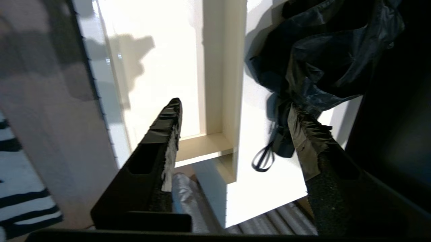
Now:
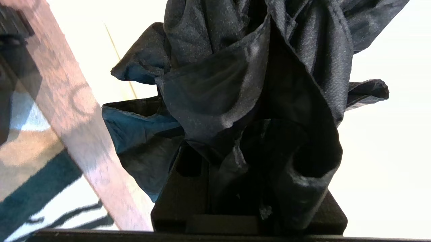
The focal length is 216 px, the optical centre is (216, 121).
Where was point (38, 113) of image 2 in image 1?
out of view
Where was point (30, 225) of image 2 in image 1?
out of view
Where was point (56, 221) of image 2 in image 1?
out of view
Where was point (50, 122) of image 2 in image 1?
out of view
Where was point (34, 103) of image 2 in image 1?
out of view
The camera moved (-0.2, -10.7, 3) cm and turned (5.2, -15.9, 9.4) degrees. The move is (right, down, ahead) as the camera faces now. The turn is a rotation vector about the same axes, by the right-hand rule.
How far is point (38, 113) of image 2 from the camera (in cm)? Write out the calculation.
In image 1: out of view, so can't triangulate
Depth ≈ 53.7 cm
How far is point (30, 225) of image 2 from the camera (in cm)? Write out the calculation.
In image 1: out of view, so can't triangulate
Depth ≈ 60.5 cm
